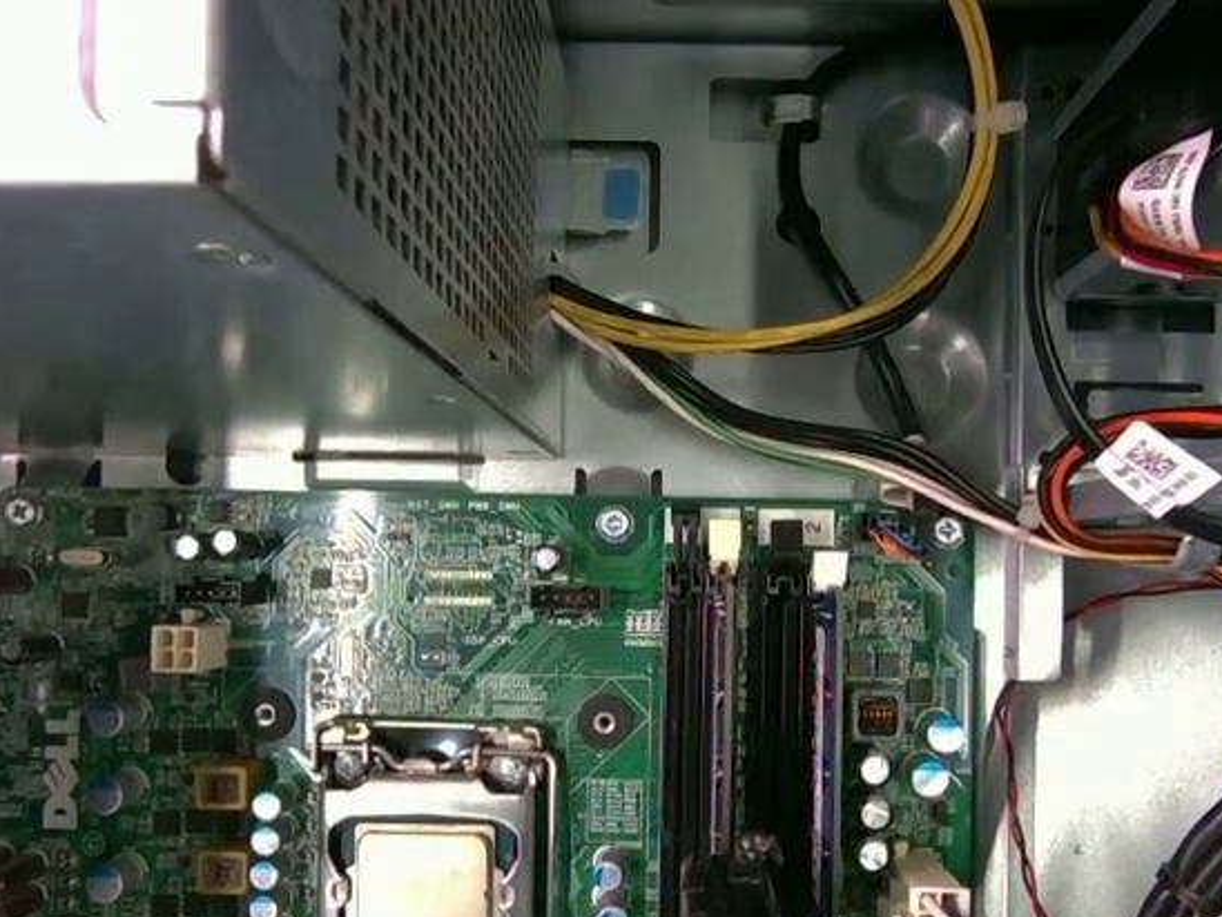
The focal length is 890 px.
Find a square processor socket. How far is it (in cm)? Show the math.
Pixel: (422, 915)
Endpoints: (351, 900), (493, 900)
Size in the image = 493 - 351 = 142 px
Physical size: about 3.1 cm
Distance from the camera = focal length * physical size / size in the image = 890 * 3.1 / 142 = 19.4 cm
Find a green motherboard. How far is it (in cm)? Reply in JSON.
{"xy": [308, 757], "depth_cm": 19.4}
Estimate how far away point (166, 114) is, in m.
0.053
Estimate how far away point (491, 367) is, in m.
0.135
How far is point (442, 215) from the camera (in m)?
0.105
